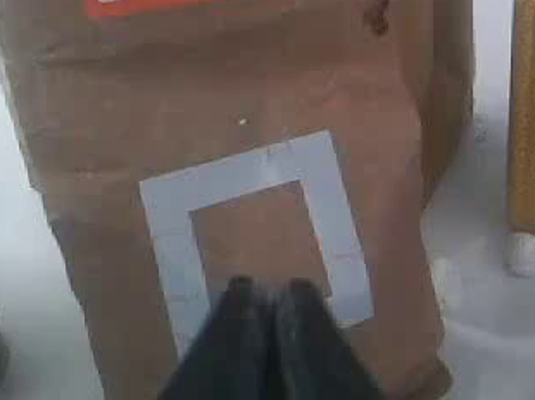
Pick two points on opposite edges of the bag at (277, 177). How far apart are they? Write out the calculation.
Real size: about 12.2 cm
Opposite edges: (48, 215), (418, 155)
Apparent size = sqrt((418 - 48)^2 + (215 - 155)^2) = 375 px
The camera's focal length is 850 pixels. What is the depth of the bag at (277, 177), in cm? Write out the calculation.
Distance = focal length * real size / apparent size = 850 * 12.2 / 375 = 27.7 cm
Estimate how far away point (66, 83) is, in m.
0.256
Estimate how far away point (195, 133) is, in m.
0.266
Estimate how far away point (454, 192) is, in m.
0.432
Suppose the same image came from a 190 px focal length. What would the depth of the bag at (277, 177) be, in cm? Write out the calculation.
Distance = focal length * real size / apparent size = 190 * 12.2 / 375 = 6.2 cm
